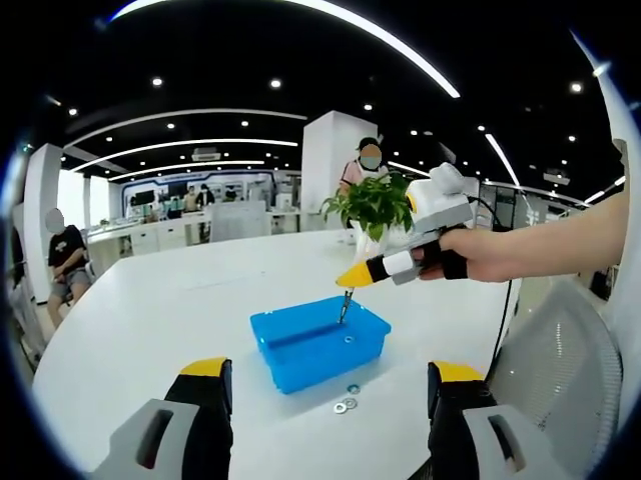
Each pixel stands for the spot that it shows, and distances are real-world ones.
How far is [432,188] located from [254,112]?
12.516 ft

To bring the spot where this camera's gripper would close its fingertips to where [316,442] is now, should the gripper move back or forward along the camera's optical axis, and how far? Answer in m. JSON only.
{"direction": "forward", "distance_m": 0.037}

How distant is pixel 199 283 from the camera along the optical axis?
502mm

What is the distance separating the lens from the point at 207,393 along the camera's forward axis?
0.213 ft

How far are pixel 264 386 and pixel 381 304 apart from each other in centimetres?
30.0

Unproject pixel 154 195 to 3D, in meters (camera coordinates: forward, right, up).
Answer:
(3.465, -4.129, 1.530)

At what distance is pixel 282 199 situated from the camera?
11.099 feet

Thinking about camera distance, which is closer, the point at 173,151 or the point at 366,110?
the point at 366,110

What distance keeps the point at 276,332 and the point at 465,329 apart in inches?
13.59

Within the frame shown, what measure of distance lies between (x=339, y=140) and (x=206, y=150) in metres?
3.353

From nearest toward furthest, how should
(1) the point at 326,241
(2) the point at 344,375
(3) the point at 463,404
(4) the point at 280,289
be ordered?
(3) the point at 463,404 < (2) the point at 344,375 < (4) the point at 280,289 < (1) the point at 326,241

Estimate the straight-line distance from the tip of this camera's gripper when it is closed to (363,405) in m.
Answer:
0.143

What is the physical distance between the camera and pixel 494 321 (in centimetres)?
34.6

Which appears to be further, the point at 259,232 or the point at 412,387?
the point at 259,232

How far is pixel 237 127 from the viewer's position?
336.9 cm

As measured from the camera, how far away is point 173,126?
2.512 meters

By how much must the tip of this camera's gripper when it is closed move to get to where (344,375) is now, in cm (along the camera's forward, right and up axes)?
(13.5, 1.3, -9.4)

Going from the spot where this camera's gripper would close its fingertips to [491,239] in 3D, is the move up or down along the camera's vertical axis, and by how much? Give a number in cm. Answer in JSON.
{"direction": "up", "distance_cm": 8.1}

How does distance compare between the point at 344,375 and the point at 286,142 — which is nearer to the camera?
the point at 344,375

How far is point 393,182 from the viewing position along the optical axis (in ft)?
2.483

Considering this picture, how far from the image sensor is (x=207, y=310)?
0.380m

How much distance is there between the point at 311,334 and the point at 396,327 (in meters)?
0.152

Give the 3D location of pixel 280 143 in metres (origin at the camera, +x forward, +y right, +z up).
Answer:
(4.187, -1.154, 2.681)

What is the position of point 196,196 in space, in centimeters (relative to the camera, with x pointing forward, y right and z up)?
(403.4, -313.9, 150.2)

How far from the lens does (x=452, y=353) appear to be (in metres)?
0.275

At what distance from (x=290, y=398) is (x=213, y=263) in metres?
0.609

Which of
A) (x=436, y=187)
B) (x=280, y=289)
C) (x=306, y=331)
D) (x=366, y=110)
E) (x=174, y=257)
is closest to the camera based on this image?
(x=436, y=187)
